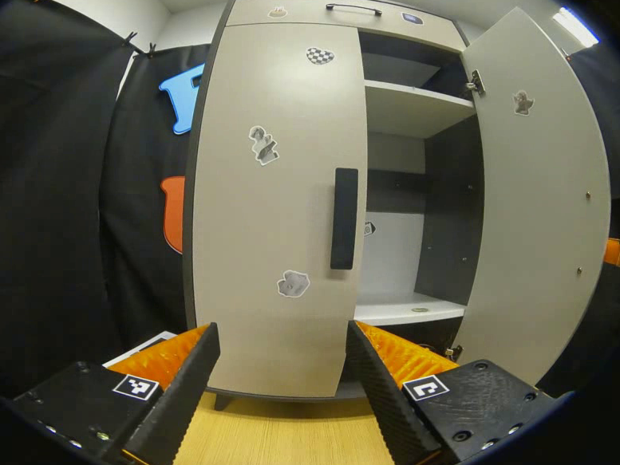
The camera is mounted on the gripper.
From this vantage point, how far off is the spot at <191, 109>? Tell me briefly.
69.7 centimetres or so.

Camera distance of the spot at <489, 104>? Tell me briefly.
About 29.9 centimetres from the camera.

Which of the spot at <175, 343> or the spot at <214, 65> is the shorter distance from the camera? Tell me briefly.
The spot at <175, 343> is closer.

